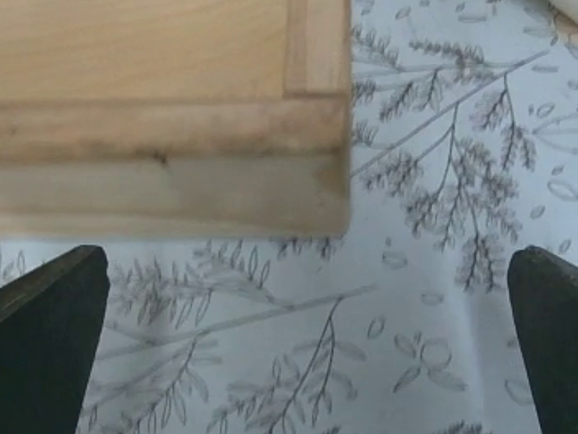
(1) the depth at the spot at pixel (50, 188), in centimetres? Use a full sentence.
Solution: From the viewpoint of this photo, the spot at pixel (50, 188) is 18.5 centimetres away.
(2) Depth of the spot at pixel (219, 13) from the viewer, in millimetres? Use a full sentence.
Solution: Looking through the camera, the spot at pixel (219, 13) is about 242 millimetres away.
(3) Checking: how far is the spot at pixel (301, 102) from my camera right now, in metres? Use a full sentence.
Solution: Along the camera's viewing axis, the spot at pixel (301, 102) is 0.168 metres out.
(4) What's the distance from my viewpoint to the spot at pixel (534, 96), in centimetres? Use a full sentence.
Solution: Along the camera's viewing axis, the spot at pixel (534, 96) is 22.7 centimetres out.
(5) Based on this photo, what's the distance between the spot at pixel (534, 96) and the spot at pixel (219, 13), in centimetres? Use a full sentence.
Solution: The straight-line distance between the spot at pixel (534, 96) and the spot at pixel (219, 13) is 10.9 centimetres.
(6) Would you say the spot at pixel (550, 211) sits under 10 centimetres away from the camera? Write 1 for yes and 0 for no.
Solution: 0
